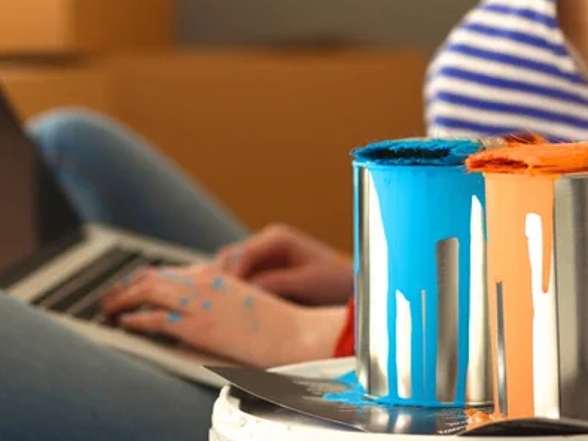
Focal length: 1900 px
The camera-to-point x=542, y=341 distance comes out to 874 millimetres.
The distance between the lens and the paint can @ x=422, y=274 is 923 millimetres.
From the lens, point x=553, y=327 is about 870 millimetres away.
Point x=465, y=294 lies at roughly 925 millimetres from the camera.
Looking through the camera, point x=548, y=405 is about 876 millimetres away.
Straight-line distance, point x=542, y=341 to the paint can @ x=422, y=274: 78 millimetres.
